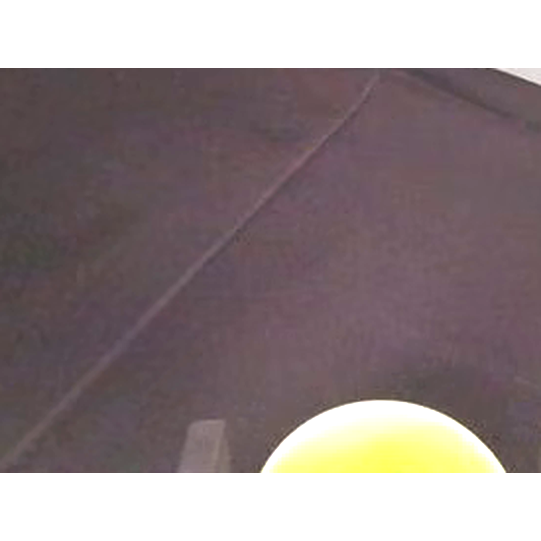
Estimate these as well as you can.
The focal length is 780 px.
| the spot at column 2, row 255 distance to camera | 389 mm |
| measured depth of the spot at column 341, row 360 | 333 mm |
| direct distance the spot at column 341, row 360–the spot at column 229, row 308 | 58 mm |
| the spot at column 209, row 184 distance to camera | 407 mm |
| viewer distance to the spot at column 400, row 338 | 337 mm |
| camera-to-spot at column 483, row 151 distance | 403 mm |
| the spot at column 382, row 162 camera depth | 404 mm |
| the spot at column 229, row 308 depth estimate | 356 mm |
